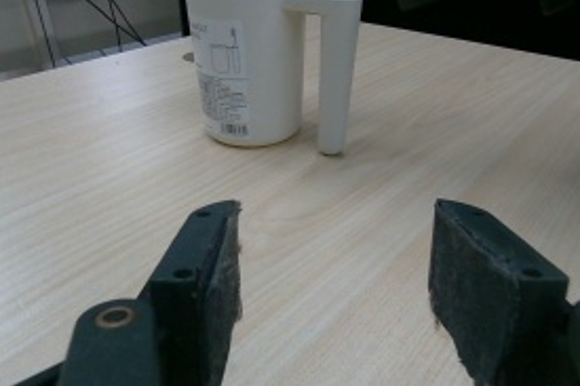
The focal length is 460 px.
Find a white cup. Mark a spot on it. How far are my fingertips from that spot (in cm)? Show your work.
Where the fingertips would meet: pixel (338, 233), depth ≈ 11.4 cm
White cup: pixel (247, 11), depth ≈ 25.8 cm
Forward = object depth - fingertip depth = 25.8 - 11.4 = 14.4 cm
Right of the fingertips ≈ -3.9 cm
Down from the fingertips ≈ -11.5 cm
Distance = √(forward² + right² + down²) = √(14.4² + (-3.9)² + (-11.5)²) = 18.8 cm
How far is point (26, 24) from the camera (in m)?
1.446
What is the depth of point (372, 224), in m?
0.241
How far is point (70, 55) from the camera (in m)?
1.556
